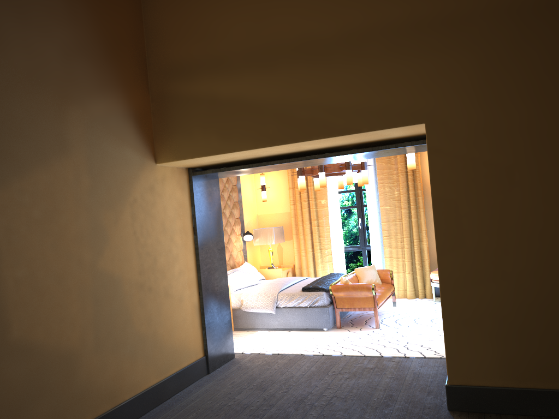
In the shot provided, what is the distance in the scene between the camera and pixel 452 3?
141 inches

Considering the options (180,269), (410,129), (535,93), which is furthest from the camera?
(180,269)

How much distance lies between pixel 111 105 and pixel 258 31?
1409mm

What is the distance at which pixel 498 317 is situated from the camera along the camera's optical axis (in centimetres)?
355

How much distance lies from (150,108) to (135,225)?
1160 mm

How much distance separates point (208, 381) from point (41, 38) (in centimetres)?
342

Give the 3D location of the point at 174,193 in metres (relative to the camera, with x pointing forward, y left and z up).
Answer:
(4.88, 1.06, 0.26)

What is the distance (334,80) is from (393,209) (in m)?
4.80

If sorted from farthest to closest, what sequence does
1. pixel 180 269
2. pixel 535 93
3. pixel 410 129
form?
1. pixel 180 269
2. pixel 410 129
3. pixel 535 93

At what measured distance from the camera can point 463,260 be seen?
11.9 feet

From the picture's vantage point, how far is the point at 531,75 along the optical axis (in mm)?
3413

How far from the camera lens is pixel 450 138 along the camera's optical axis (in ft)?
11.9

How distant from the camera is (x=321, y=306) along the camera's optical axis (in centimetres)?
654

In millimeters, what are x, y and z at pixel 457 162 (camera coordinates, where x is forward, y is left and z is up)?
(3619, -1329, 429)

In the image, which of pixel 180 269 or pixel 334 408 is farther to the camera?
pixel 180 269

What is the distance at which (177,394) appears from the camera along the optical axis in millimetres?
4590

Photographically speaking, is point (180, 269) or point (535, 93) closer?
point (535, 93)

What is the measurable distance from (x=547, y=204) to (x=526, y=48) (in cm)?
111

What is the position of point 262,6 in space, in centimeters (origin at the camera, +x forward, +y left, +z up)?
(416, 14, 183)

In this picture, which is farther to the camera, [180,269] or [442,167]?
[180,269]

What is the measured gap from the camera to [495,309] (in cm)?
355

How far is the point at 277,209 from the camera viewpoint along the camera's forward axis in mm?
9373

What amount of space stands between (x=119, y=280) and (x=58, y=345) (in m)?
0.77
